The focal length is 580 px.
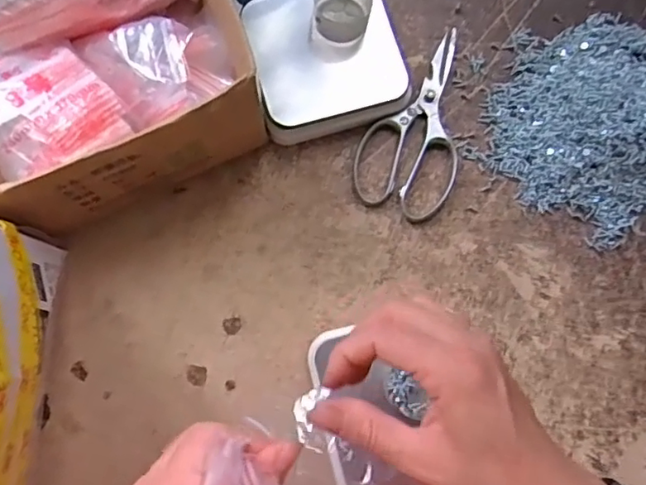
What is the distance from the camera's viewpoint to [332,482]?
1.689 ft

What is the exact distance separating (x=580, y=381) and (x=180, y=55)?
0.470m

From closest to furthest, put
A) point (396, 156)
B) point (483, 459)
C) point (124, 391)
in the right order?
1. point (483, 459)
2. point (124, 391)
3. point (396, 156)

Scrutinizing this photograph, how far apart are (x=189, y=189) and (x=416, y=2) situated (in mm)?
314

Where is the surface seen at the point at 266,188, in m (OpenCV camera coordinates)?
(-0.055, -0.053, 0.573)

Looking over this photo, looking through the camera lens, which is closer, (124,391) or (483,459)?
(483,459)

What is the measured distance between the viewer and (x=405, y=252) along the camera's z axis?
56.6 centimetres

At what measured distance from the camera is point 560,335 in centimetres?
55.5

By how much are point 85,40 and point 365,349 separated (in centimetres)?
43.8

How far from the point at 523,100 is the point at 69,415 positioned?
20.89 inches

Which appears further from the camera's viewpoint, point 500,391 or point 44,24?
point 44,24

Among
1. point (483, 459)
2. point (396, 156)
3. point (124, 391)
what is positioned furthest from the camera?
point (396, 156)

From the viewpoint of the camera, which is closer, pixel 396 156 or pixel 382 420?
pixel 382 420

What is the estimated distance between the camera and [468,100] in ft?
1.972

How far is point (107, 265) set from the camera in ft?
1.802

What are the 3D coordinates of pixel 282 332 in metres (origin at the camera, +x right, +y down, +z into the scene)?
(-0.038, 0.084, 0.544)

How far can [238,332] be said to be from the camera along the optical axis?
545 millimetres

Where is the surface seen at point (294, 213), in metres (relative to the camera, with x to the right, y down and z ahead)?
(-0.028, -0.029, 0.569)

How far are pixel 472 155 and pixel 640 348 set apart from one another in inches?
9.43

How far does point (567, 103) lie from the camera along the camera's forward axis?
0.579 metres

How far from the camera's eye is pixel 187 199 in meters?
0.569

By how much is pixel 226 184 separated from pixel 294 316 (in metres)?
0.147

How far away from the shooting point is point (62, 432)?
52.0cm
